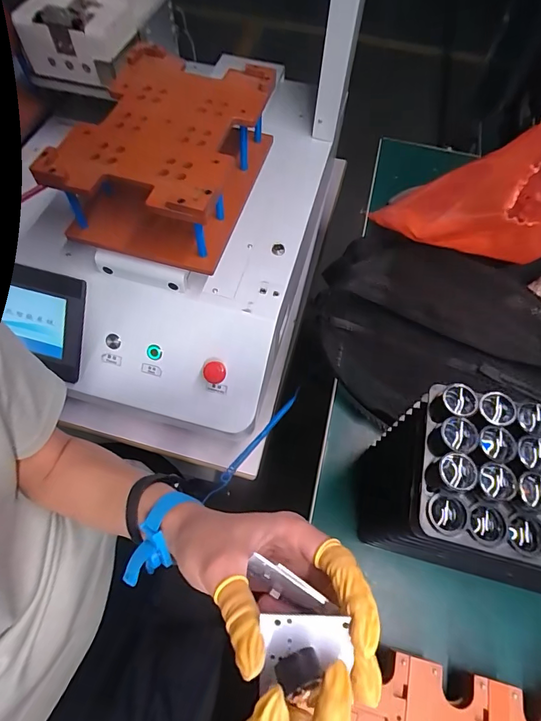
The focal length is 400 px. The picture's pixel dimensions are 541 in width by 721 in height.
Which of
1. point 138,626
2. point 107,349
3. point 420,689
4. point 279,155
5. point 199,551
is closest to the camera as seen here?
point 199,551

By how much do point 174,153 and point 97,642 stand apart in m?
0.556

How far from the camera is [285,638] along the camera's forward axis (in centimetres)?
20.2

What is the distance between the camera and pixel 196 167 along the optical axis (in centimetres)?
43.6

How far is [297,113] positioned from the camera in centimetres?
71.9

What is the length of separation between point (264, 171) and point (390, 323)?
0.388 metres

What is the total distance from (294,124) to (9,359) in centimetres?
62.7

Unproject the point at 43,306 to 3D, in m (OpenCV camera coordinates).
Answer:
(-0.308, -0.074, 0.542)

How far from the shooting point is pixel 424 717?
0.293m

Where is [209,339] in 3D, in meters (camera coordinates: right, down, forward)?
(-0.080, -0.028, 0.521)

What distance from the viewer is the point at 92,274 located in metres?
0.525

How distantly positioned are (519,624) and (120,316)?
0.546 metres

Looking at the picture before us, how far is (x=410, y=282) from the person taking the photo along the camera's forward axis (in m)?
0.462

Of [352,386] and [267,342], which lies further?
[267,342]

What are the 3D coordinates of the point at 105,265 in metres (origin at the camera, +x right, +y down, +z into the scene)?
(-0.212, -0.122, 0.512)

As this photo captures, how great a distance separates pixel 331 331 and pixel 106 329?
304 mm

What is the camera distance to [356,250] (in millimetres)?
532

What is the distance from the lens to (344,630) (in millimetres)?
200

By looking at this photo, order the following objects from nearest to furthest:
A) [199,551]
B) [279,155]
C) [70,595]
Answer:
[199,551] → [70,595] → [279,155]

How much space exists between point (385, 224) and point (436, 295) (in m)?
0.136

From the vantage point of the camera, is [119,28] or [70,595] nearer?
[70,595]

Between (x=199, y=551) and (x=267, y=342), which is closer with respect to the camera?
(x=199, y=551)

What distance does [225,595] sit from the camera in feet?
0.731
